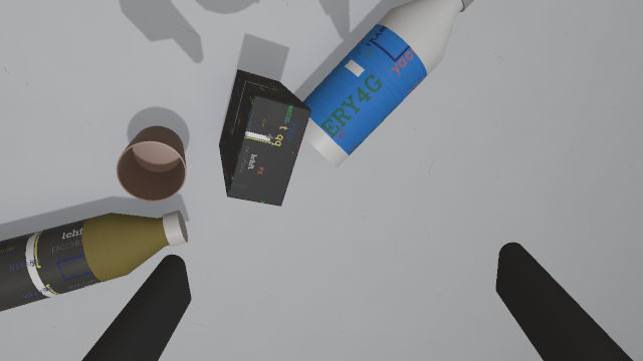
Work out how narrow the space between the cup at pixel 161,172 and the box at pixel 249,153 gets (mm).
27
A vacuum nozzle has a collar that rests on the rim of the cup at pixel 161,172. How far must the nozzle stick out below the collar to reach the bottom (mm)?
53
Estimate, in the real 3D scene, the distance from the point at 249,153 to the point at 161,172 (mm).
139
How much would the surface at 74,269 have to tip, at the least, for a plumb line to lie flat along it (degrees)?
85
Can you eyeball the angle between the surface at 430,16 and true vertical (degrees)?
52
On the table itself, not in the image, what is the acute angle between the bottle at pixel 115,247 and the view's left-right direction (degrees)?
9
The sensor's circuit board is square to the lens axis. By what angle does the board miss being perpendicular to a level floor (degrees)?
62
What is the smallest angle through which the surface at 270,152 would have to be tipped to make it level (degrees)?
0
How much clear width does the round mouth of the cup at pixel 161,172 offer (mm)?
47
